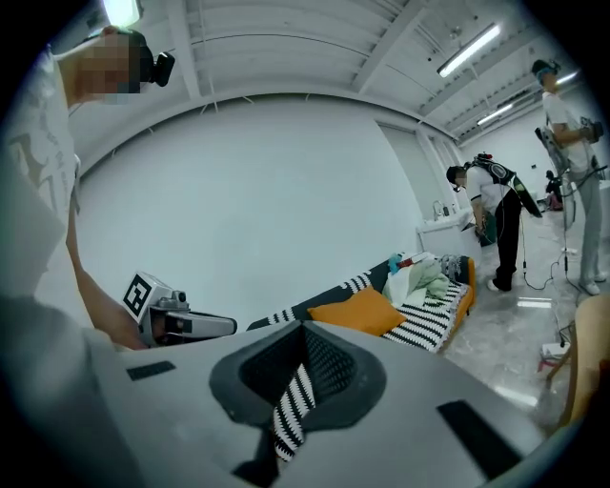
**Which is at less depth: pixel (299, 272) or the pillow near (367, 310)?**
the pillow near (367, 310)

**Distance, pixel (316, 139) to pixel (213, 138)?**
~0.965 m

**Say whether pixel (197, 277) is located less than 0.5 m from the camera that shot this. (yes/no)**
no

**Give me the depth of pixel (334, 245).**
~1.150 m

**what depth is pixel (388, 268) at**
~1.174 m

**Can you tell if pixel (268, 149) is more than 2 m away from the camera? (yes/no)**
no

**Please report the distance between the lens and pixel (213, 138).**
~0.985 m

